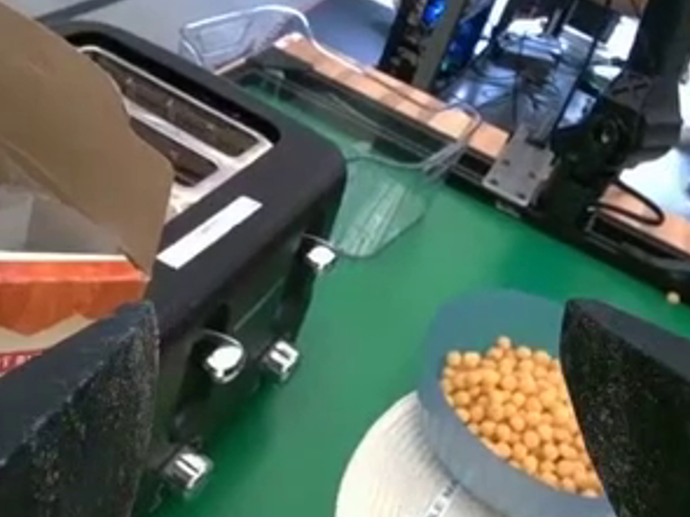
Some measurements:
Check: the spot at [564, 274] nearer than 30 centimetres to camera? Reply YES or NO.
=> NO
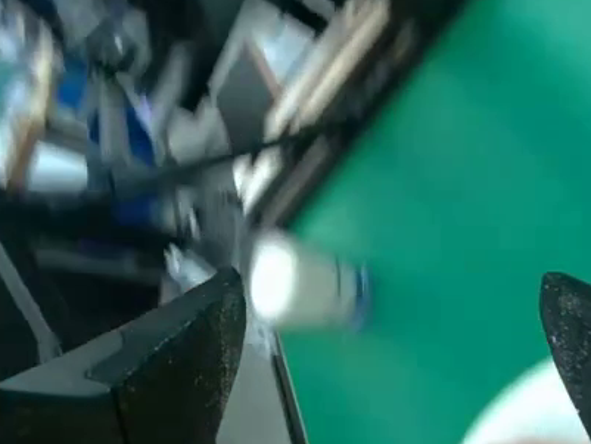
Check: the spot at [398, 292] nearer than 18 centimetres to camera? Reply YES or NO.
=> NO
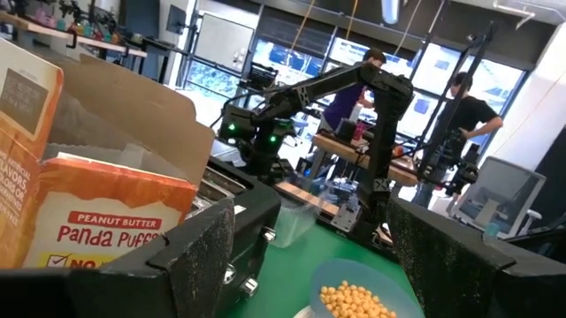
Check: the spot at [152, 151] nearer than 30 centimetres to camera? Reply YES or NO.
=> YES
